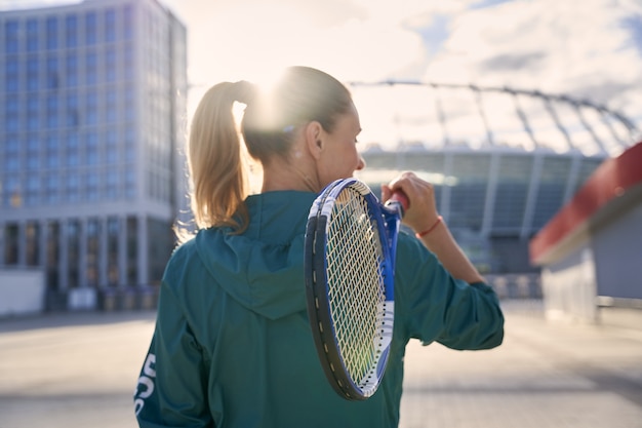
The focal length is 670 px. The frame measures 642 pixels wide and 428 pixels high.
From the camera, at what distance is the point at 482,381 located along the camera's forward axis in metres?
8.40

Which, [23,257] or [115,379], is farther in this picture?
[23,257]

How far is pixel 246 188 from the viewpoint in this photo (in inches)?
69.1

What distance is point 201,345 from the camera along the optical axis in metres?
1.53

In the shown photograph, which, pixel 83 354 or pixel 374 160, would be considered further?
pixel 374 160

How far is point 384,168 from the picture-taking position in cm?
7131

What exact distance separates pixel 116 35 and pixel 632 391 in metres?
74.0

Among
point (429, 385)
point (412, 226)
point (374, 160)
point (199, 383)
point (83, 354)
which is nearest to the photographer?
point (199, 383)

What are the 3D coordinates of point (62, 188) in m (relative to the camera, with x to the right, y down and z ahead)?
(-29.01, -2.87, 75.00)

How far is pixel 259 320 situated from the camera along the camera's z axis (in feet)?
4.93

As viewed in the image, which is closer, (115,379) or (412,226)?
(412,226)

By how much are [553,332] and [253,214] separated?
17.8m

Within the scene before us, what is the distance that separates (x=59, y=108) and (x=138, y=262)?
19769mm

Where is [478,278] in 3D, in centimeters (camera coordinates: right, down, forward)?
(42, 17, 177)

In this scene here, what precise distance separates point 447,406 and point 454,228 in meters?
69.4

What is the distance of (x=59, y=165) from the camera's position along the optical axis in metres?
75.3

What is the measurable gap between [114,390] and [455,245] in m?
7.36

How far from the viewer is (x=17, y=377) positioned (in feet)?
33.7

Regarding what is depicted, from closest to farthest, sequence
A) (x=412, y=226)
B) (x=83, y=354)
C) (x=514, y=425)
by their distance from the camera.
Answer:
(x=412, y=226) → (x=514, y=425) → (x=83, y=354)

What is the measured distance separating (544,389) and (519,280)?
41152 mm

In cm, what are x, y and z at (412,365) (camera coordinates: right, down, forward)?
(144, 237, 1047)

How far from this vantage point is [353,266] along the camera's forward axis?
158 cm

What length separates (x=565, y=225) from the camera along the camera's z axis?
68.4ft
